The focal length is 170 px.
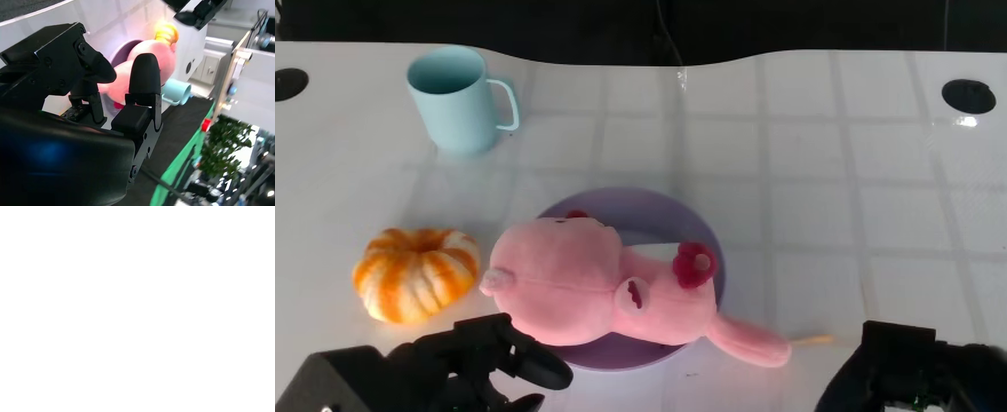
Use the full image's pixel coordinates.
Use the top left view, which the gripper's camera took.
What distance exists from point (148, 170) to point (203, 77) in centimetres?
162.7

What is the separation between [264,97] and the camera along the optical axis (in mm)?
2100

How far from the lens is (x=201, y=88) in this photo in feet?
6.999

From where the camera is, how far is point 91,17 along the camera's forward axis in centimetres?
29.2

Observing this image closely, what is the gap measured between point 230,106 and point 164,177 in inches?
78.89

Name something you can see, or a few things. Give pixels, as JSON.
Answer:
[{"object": "doll", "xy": [167, 62]}]

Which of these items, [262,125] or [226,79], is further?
[262,125]

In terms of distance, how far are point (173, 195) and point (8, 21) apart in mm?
1185

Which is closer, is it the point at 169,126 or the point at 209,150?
the point at 169,126

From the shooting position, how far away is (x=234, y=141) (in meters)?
3.973

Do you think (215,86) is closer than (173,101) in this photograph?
No

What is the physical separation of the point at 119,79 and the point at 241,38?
7.129 feet

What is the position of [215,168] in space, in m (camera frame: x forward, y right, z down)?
(3.815, 1.732, 1.460)

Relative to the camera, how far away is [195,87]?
7.021ft

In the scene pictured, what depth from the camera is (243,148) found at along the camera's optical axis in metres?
4.073

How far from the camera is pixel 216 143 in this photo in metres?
3.944

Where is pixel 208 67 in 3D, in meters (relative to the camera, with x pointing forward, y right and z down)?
(2.030, 0.835, -0.446)

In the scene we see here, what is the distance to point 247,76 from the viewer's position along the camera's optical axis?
2.103 metres
